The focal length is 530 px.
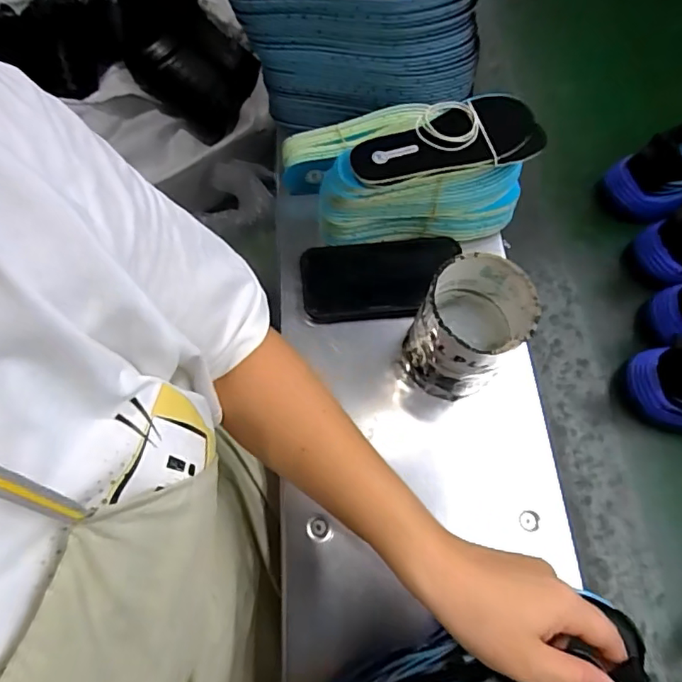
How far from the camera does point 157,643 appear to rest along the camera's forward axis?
22.5 centimetres

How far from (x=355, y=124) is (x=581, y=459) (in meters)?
0.386

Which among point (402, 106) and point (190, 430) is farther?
point (402, 106)

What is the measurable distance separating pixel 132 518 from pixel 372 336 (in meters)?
0.347

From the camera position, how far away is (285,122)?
59.7 cm

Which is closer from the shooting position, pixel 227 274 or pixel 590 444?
pixel 227 274

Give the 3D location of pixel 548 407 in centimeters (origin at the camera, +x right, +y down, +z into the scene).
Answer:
(19.3, 5.9, 51.2)

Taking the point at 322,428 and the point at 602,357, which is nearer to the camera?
the point at 322,428

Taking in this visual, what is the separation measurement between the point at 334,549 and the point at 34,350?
0.342 m

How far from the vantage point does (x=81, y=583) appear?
7.76 inches

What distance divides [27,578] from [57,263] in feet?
0.368

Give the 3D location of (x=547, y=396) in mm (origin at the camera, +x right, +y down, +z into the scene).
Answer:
(193, 50, 514)

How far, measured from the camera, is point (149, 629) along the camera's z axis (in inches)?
8.73

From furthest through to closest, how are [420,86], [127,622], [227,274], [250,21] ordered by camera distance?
[420,86], [250,21], [227,274], [127,622]

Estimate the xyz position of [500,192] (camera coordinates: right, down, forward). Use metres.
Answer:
(0.152, -0.145, 0.504)

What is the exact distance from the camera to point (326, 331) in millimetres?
526

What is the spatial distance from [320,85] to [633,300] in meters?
0.399

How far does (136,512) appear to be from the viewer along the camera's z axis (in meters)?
0.213

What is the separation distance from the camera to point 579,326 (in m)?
0.546

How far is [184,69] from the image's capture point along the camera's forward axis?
75.3 centimetres

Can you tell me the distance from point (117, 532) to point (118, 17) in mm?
804

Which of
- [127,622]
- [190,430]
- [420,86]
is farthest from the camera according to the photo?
[420,86]

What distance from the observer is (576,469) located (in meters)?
0.492
